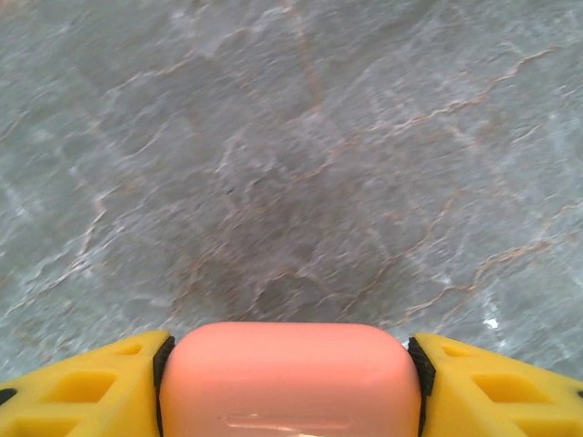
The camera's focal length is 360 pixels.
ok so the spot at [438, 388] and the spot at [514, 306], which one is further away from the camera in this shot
the spot at [514, 306]

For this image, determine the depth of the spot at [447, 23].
11.5 centimetres

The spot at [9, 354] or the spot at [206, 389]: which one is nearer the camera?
the spot at [206, 389]

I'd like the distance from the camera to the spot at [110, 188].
11.7 centimetres

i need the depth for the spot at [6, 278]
11.9 centimetres

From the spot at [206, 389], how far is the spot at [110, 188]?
7.5 centimetres

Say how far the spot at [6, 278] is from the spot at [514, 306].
17.2 centimetres

